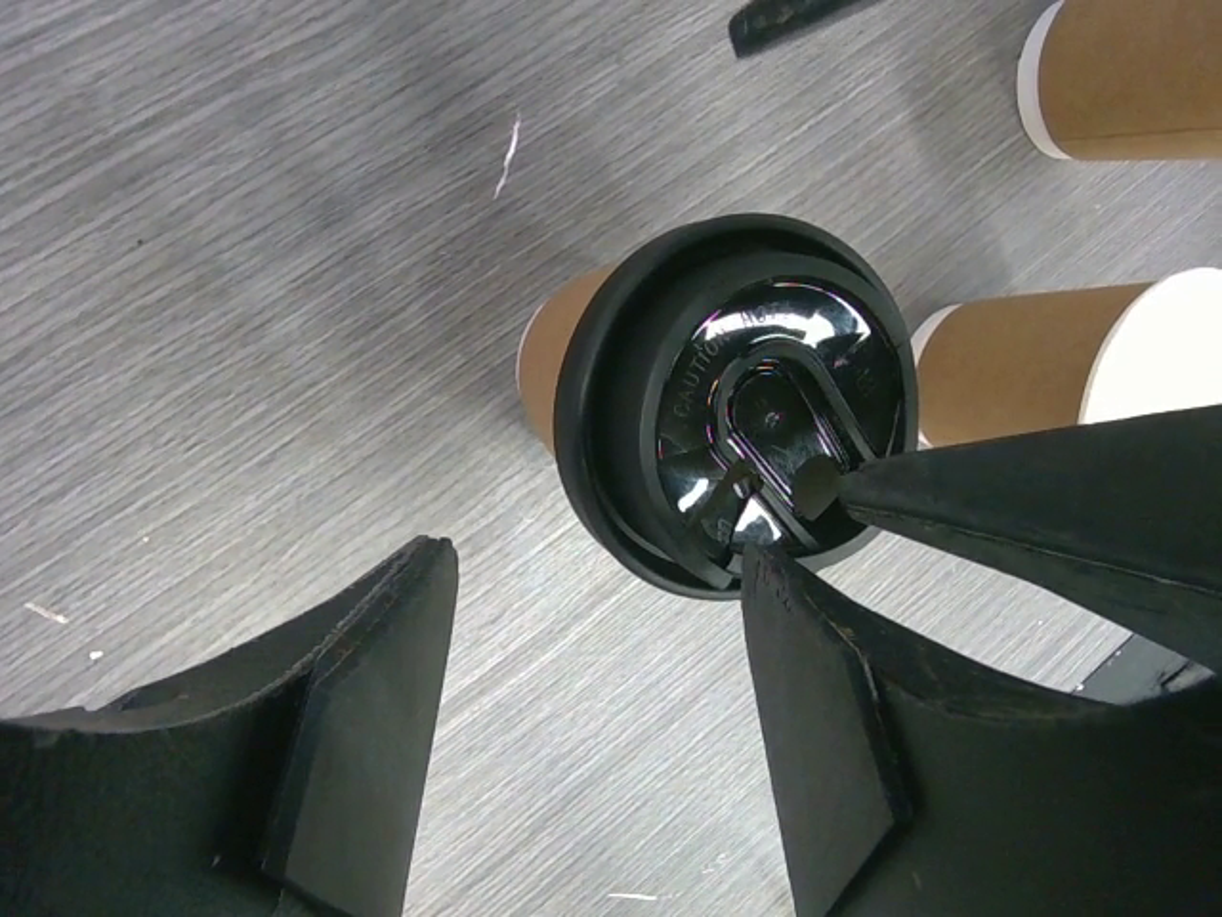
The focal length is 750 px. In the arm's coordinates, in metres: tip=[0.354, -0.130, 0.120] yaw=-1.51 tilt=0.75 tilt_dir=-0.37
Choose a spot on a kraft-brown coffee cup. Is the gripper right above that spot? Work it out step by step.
Kraft-brown coffee cup: at (1117, 75)
Where the gripper would land: (480, 456)
Offset right in the image ≈ 0.214 m
Offset up in the image ≈ 0.127 m
Image right, in the arm's axes = (cos(yaw), sin(yaw)) = (cos(-1.51), sin(-1.51)) = (0.061, -0.998)
Image up, in the arm's axes = (-sin(yaw), cos(yaw)) = (0.998, 0.061)
Move = offset right × image right + offset up × image up = 0.214 × (0.061, -0.998) + 0.127 × (0.998, 0.061) = (0.140, -0.206) m
New position = tip + move = (0.354, -0.130) + (0.140, -0.206) = (0.494, -0.336) m
Length of the move = √(0.140² + (-0.206)²) = 0.249 m
Lined up (within 0.02 m)? 0.249 ≥ 0.02, so no
